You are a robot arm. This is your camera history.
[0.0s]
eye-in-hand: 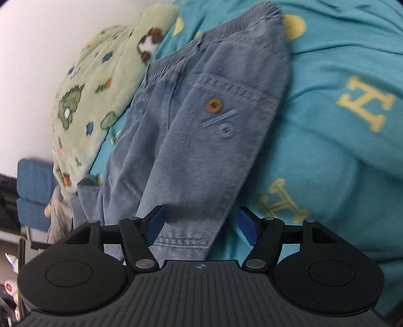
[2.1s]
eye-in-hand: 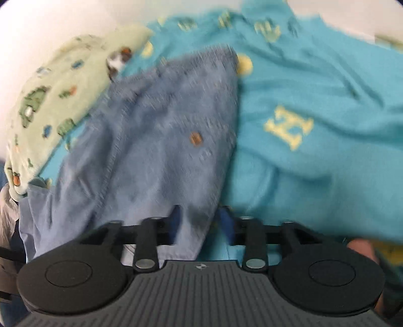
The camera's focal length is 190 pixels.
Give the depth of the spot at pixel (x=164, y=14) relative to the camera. 57.9 centimeters
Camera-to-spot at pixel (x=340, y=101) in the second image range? 14.4 centimeters
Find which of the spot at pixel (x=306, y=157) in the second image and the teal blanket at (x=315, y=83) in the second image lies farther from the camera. the teal blanket at (x=315, y=83) in the second image
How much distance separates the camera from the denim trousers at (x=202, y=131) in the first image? 13.8 centimeters
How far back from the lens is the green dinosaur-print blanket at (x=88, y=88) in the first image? 53.7 centimeters
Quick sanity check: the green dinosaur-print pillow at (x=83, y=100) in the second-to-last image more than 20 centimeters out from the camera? yes
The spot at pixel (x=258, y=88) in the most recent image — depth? 20.6 centimeters
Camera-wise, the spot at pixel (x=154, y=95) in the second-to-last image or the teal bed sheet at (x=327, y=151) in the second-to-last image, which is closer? the teal bed sheet at (x=327, y=151) in the second-to-last image
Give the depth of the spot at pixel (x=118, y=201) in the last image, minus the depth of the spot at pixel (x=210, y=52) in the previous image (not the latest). 3.5 centimeters
